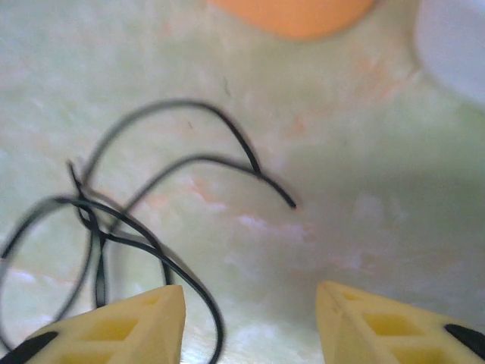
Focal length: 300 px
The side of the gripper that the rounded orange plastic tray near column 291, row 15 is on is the right.
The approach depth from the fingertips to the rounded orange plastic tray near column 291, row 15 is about 10 cm.
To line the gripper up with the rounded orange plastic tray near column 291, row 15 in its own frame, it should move 2 cm to the right and 9 cm up.
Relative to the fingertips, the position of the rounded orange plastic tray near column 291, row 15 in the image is higher.
